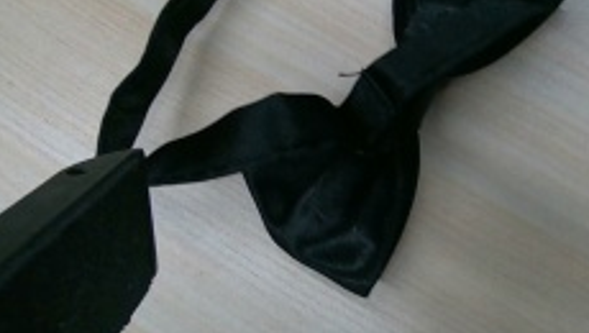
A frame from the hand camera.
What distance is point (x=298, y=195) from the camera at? Along the camera's viewing axis, point (x=298, y=195) is 0.148 m out.
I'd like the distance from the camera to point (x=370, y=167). From the lens, point (x=370, y=167) is about 0.141 m away.
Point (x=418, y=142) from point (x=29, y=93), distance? The estimated distance from point (x=29, y=93) to point (x=418, y=142) is 0.122 m.
